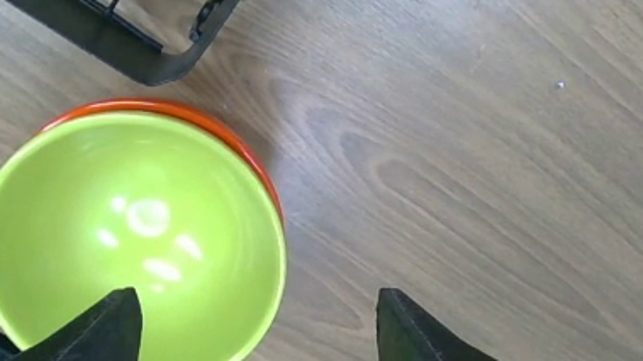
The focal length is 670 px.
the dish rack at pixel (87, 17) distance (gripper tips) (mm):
149
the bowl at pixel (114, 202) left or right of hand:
left
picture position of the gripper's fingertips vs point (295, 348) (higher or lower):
higher
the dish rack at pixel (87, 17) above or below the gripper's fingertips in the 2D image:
above
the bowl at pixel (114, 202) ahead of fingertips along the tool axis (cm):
10.0
